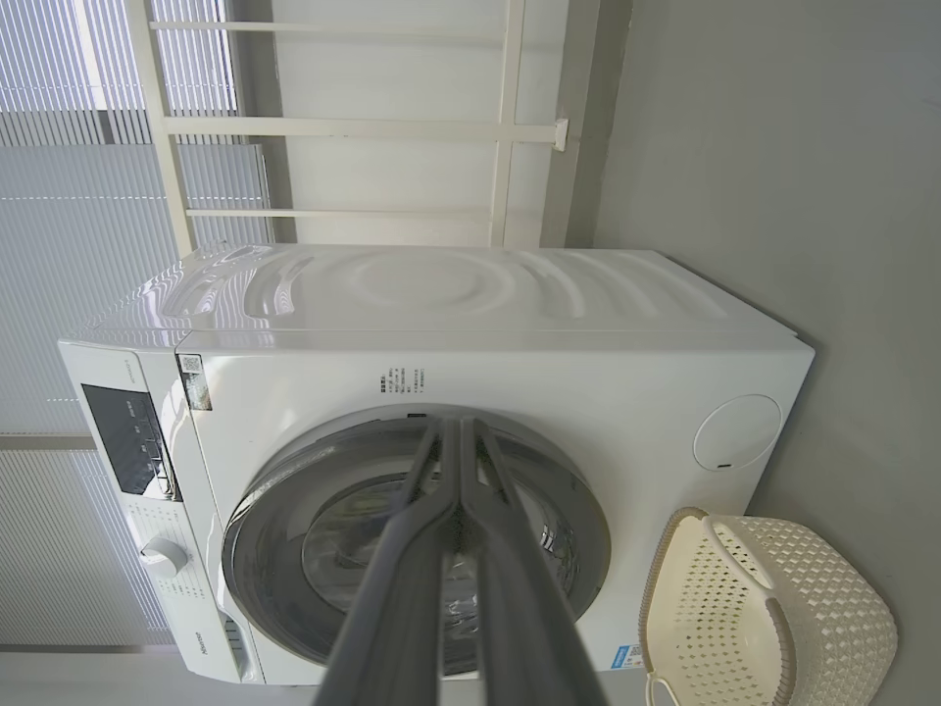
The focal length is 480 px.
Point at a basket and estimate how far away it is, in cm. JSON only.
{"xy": [730, 604], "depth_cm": 60.6}
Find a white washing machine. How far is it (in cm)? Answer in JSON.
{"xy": [269, 371], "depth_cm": 46.1}
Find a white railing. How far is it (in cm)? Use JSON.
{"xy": [504, 133], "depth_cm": 101.8}
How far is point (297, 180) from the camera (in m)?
1.073
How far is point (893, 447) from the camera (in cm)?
42.0
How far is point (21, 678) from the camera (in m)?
1.781
